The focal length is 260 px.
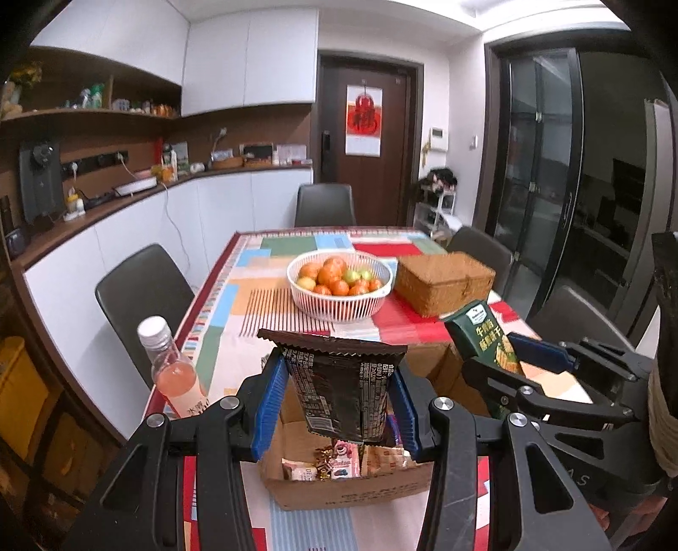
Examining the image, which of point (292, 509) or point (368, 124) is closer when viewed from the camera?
point (292, 509)

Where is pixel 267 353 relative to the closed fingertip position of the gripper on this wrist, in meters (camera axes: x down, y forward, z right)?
(0.091, 0.352, -0.134)

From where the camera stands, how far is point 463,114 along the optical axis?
1.677 m

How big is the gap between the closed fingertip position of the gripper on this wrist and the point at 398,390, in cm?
4.3

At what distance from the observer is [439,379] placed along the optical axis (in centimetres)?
32.7

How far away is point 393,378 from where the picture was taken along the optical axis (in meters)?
0.104

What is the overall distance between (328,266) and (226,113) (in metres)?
1.916

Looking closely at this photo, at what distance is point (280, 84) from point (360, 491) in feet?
6.759

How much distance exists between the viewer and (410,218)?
239.8cm

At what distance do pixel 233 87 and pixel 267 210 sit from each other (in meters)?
1.010

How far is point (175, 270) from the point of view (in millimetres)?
817

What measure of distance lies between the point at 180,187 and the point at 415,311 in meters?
1.594

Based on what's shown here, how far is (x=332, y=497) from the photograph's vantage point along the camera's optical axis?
19.1 centimetres

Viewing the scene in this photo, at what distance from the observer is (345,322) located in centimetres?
57.7

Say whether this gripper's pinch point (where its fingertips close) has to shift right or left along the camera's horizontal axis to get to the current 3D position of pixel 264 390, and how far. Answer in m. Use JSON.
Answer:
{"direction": "left", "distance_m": 0.026}

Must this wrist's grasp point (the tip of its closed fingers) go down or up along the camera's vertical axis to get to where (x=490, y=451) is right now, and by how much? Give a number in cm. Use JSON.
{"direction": "down", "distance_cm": 1.9}

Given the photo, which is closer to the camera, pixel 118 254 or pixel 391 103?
pixel 118 254

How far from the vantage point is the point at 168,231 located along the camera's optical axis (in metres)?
1.274

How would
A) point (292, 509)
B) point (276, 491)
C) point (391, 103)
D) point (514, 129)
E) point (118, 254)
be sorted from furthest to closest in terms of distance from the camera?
point (391, 103), point (514, 129), point (118, 254), point (292, 509), point (276, 491)

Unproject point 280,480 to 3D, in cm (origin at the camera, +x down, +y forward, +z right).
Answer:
(14.8, 15.8, -4.3)

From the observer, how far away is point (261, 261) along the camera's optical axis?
0.853 metres

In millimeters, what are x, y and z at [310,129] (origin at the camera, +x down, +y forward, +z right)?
(-1305, 1852, -209)

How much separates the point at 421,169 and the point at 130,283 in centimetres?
235.8

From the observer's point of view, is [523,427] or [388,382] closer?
[523,427]

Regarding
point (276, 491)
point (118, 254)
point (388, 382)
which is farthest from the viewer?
point (118, 254)

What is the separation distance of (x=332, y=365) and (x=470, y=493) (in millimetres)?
79

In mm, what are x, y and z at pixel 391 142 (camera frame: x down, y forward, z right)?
(-1383, 2161, 522)
